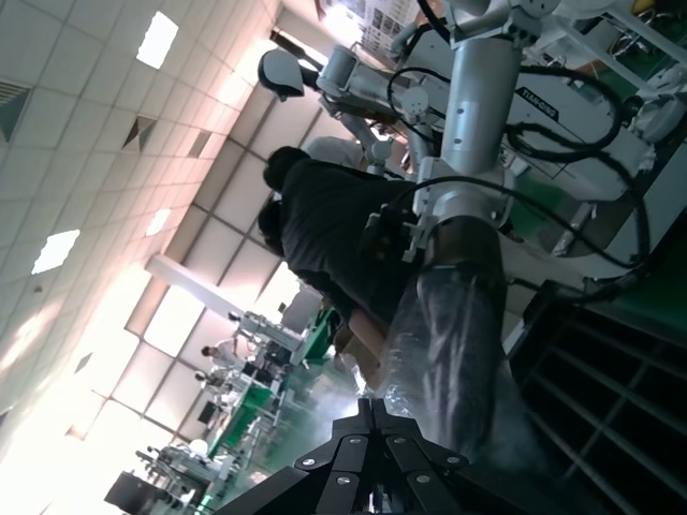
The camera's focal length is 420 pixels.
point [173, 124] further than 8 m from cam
nope
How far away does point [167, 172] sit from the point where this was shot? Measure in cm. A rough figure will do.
604 cm
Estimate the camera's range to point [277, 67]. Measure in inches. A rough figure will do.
59 in
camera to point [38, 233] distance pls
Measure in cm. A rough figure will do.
419 cm
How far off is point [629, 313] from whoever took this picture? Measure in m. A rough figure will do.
0.41 m
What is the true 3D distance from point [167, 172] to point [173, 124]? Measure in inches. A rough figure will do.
33 in
